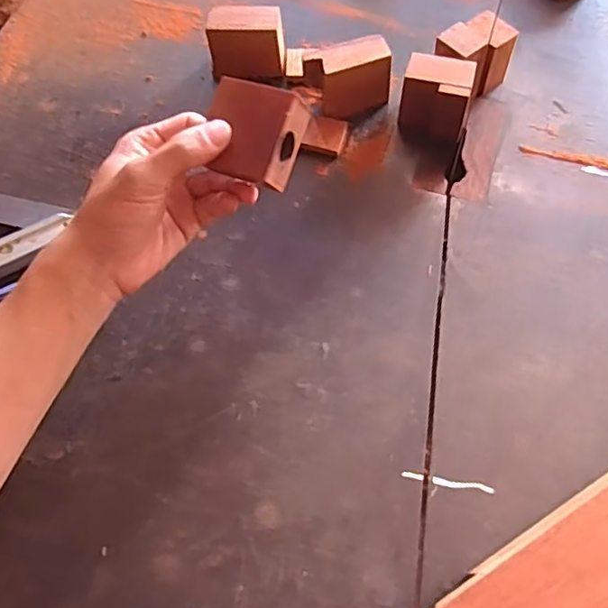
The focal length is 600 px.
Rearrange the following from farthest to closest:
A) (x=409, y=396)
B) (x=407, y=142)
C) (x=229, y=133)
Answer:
(x=407, y=142)
(x=409, y=396)
(x=229, y=133)

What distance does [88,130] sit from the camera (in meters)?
0.52

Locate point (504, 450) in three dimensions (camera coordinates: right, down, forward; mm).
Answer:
(136, 98, 403)

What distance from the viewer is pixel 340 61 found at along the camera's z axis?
0.47 metres

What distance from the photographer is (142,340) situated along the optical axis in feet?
1.46

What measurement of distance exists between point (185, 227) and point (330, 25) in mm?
282

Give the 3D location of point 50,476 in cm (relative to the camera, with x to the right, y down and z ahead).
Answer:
(-16.6, 11.2, 41.0)

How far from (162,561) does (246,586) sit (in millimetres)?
55

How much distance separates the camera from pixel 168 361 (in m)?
0.44

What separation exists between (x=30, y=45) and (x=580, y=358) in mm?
561

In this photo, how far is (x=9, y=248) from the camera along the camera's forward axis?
1.530ft

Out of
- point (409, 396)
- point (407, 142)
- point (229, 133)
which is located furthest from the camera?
point (407, 142)

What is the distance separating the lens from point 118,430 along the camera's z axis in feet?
1.38

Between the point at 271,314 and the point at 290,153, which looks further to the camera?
the point at 271,314

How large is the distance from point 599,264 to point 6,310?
0.41 m

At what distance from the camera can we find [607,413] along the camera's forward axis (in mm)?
409

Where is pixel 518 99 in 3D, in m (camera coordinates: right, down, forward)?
(0.191, -0.183, 0.513)

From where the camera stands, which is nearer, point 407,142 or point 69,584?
point 69,584

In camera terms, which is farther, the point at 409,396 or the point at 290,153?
the point at 409,396

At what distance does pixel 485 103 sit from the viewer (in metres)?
0.51

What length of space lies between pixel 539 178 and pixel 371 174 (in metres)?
0.14

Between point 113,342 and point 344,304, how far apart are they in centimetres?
17.1

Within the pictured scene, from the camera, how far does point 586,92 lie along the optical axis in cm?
51.3
